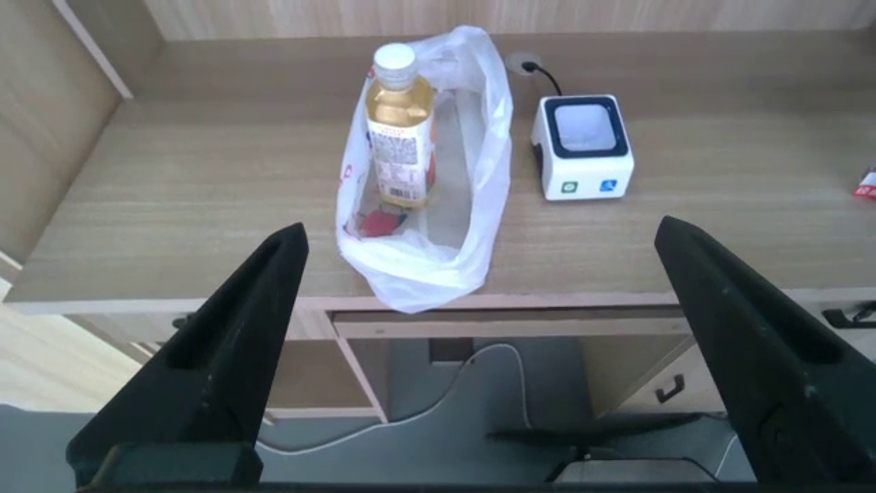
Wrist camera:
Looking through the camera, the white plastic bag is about 401 mm away.
